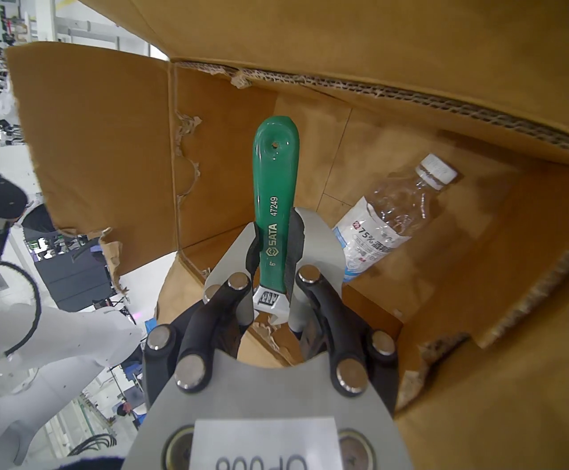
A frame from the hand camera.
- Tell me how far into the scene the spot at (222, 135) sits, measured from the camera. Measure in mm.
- 266 mm
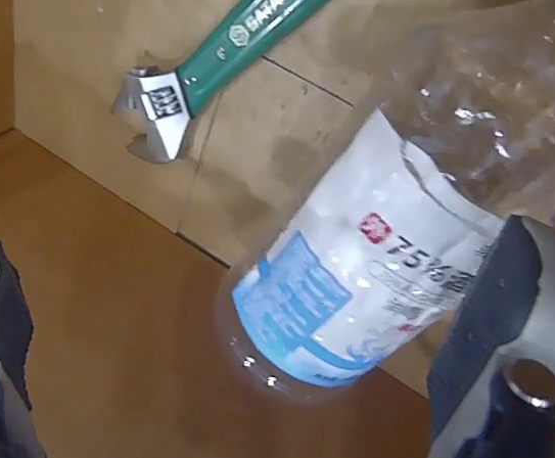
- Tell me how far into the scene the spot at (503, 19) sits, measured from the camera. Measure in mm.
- 123 mm
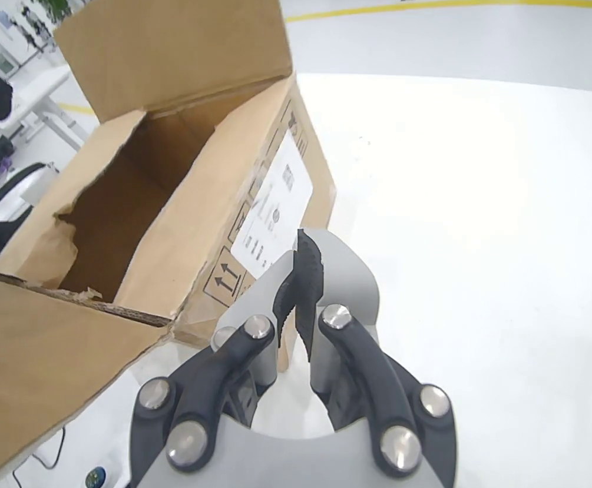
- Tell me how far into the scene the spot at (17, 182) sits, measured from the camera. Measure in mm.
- 1909 mm
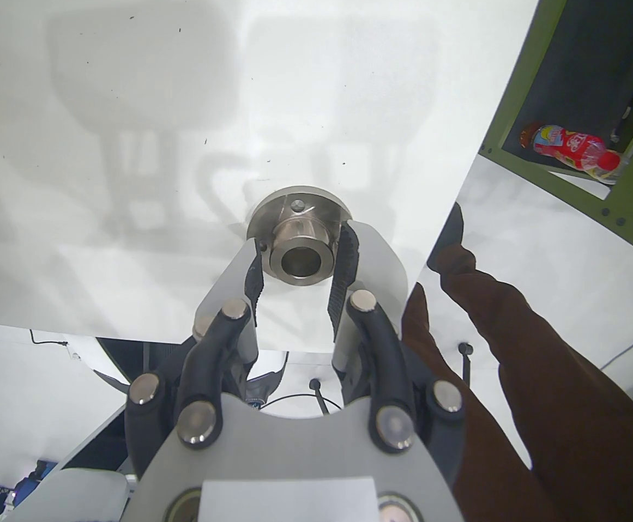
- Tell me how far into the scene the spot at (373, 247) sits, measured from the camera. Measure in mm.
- 109 mm
